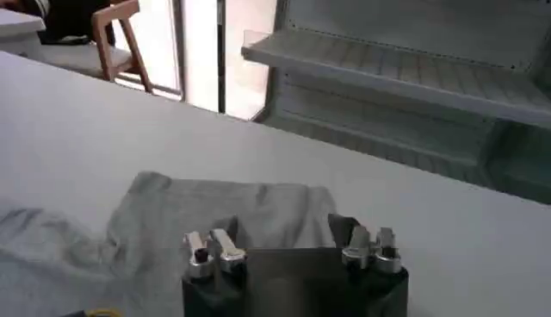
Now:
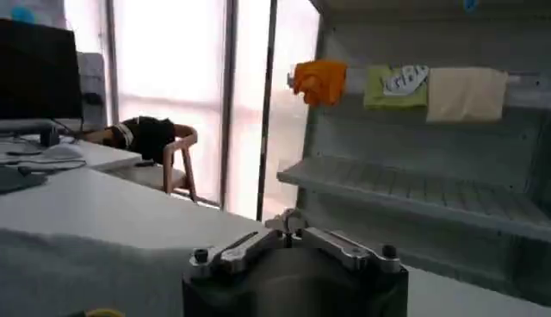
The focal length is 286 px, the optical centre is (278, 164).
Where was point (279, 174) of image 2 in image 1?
[245, 50]
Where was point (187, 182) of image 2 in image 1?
[135, 65]
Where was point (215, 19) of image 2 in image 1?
out of view
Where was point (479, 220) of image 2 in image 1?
[478, 105]
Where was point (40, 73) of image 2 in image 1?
out of view
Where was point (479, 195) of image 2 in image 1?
[477, 76]
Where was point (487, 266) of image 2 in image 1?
[462, 153]
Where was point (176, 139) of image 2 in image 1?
[111, 5]
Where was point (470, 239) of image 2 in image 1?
[452, 125]
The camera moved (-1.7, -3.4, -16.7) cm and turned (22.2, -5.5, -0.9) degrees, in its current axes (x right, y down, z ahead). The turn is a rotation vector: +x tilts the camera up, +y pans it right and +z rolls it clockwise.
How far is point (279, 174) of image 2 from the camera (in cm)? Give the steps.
In image 1: (245, 50)
Lens distortion: small
With the camera's turn undone = (245, 50) rotated by (-22.2, 5.5, 0.9) degrees = (275, 166)
Shift in y = 166 - 174 = -8 px, too small to triangulate
Depth ≈ 113.4 cm
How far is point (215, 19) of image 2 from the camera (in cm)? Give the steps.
In image 1: out of view, so can't triangulate
Depth ≈ 187.3 cm
